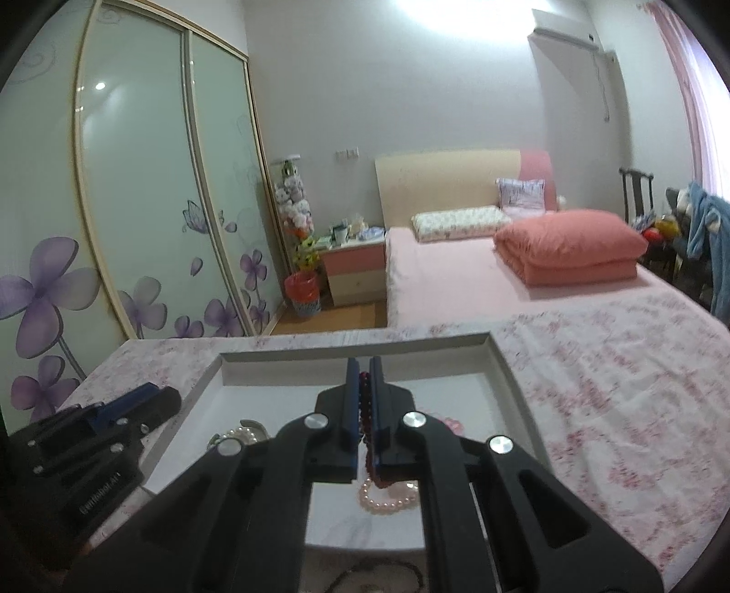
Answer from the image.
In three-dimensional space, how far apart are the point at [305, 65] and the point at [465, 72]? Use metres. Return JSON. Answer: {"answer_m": 1.29}
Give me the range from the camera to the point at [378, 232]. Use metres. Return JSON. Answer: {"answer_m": 2.04}
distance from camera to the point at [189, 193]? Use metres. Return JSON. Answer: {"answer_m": 1.21}
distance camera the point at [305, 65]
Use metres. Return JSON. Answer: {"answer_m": 1.66}
